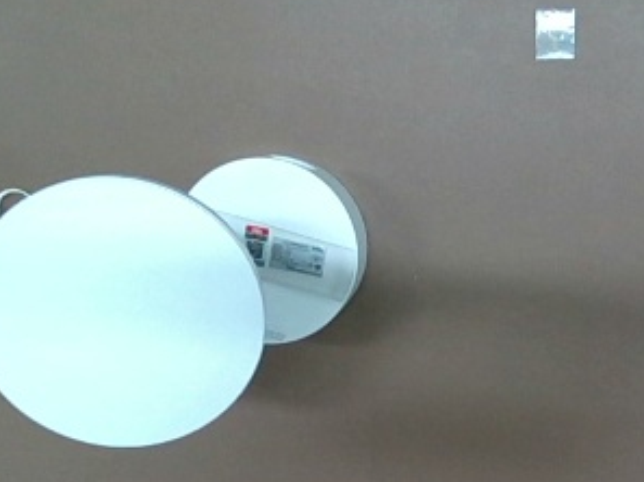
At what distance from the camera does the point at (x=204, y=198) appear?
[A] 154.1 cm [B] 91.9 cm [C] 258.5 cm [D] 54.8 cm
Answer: [D]
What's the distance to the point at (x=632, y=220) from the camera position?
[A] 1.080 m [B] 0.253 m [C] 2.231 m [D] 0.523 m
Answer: [D]
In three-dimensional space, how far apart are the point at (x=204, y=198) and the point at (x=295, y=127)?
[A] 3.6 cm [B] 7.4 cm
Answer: [B]
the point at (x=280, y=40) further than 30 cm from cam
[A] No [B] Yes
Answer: [B]
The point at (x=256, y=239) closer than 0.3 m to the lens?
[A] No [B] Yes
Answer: [A]
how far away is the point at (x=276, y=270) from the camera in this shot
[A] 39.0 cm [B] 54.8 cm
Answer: [B]
